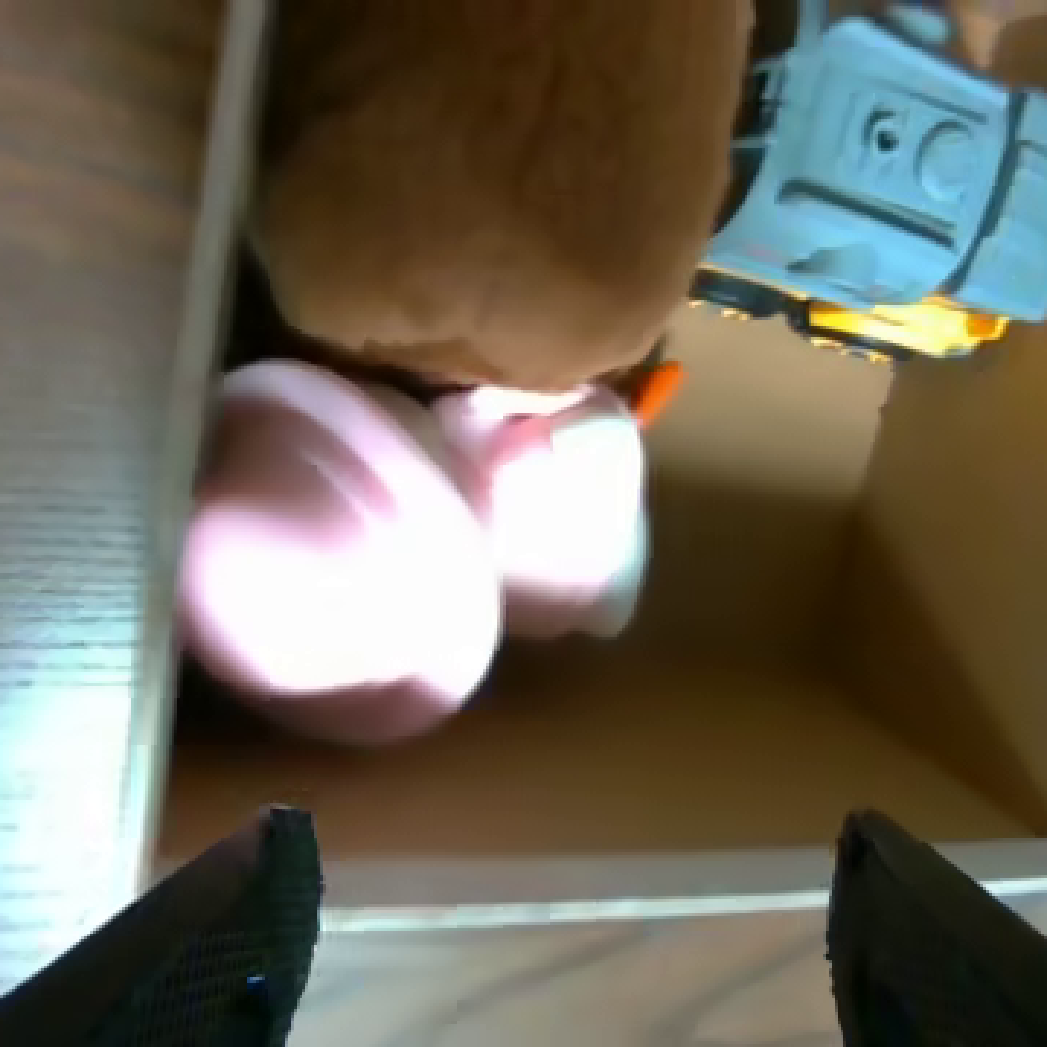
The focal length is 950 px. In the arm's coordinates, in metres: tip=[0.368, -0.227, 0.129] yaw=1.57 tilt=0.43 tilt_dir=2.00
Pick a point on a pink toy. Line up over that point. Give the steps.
Pink toy: at (394, 554)
Going straight down, the gripper lands at: (400, 638)
Error right in the image ≈ 0.000 m
Error up in the image ≈ 0.013 m
Image right, in the arm's axes = (cos(yaw), sin(yaw)) = (cos(1.57), sin(1.57)) = (0.001, 1.000)
Image up, in the arm's axes = (-sin(yaw), cos(yaw)) = (-1.000, 0.001)
Move = error right · image right + error up · image up = 0.000 · (0.001, 1.000) + 0.013 · (-1.000, 0.001) = (-0.013, 0.000) m
Target = tip + move = (0.368, -0.227) + (-0.013, 0.000) = (0.355, -0.227) m
Length of the move = √((-0.013)² + 0.000²) = 0.013 m
Lined up before moving (within 0.02 m)? 0.013 < 0.02, so yes
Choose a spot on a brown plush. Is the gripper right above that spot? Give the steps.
Brown plush: at (490, 175)
Going straight down, the gripper lands at: (400, 638)
Error right in the image ≈ 0.013 m
Error up in the image ≈ 0.068 m
Image right, in the arm's axes = (cos(yaw), sin(yaw)) = (cos(1.57), sin(1.57)) = (0.001, 1.000)
Image up, in the arm's axes = (-sin(yaw), cos(yaw)) = (-1.000, 0.001)
Move = error right · image right + error up · image up = 0.013 · (0.001, 1.000) + 0.068 · (-1.000, 0.001) = (-0.068, 0.013) m
Target = tip + move = (0.368, -0.227) + (-0.068, 0.013) = (0.300, -0.214) m
Length of the move = √((-0.068)² + 0.013²) = 0.069 m
Lined up (within 0.02 m)? 0.069 ≥ 0.02, so no
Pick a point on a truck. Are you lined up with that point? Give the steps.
Truck: at (897, 190)
Going straight down, the gripper lands at: (400, 638)
Error right in the image ≈ 0.092 m
Error up in the image ≈ 0.070 m
Image right, in the arm's axes = (cos(yaw), sin(yaw)) = (cos(1.57), sin(1.57)) = (0.001, 1.000)
Image up, in the arm's axes = (-sin(yaw), cos(yaw)) = (-1.000, 0.001)
Move = error right · image right + error up · image up = 0.092 · (0.001, 1.000) + 0.070 · (-1.000, 0.001) = (-0.070, 0.092) m
Target = tip + move = (0.368, -0.227) + (-0.070, 0.092) = (0.298, -0.135) m
Length of the move = √((-0.070)² + 0.092²) = 0.116 m
Lined up (within 0.02 m)? 0.116 ≥ 0.02, so no
